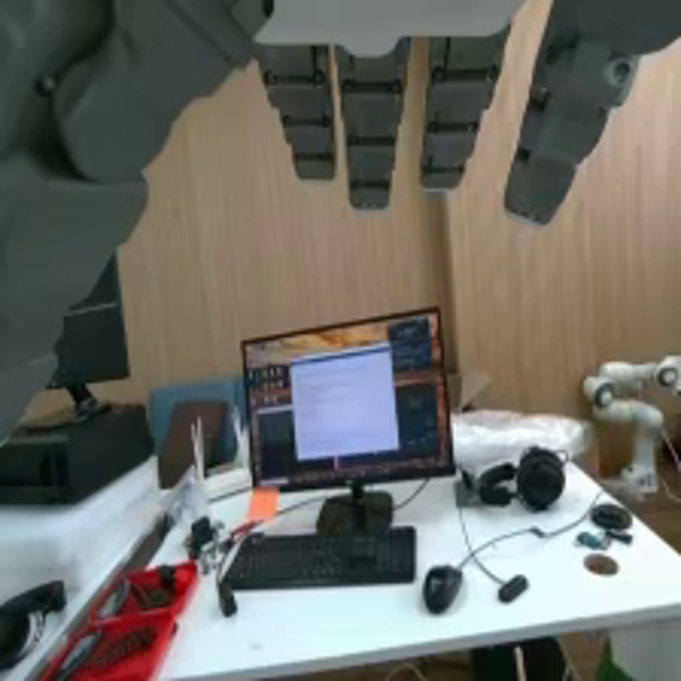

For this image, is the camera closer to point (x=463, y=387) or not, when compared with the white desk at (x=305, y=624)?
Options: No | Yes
No
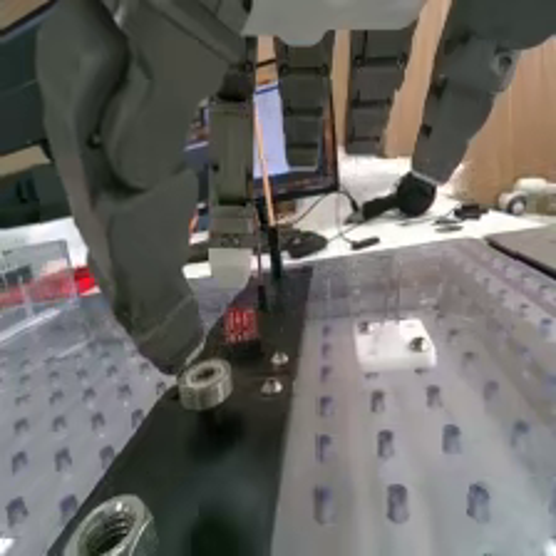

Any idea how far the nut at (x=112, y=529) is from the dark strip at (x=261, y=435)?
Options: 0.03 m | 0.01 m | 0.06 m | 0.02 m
0.06 m
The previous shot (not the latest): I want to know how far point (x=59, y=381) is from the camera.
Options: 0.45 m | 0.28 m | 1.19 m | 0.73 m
1.19 m
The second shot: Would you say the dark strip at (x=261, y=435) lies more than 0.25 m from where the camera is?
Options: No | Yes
No
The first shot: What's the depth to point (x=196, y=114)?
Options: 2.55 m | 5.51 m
2.55 m
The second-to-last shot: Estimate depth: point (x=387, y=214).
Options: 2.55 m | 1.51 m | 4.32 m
2.55 m
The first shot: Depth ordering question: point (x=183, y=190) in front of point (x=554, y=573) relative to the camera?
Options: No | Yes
No
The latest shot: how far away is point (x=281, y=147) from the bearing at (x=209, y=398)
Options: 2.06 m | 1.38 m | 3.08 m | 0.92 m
0.92 m
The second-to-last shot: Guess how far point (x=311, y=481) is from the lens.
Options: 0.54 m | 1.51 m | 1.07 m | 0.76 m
1.07 m
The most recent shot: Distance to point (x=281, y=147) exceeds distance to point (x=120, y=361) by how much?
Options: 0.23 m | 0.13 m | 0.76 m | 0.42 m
0.76 m
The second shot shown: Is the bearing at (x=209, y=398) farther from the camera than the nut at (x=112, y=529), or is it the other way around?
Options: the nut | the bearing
the bearing
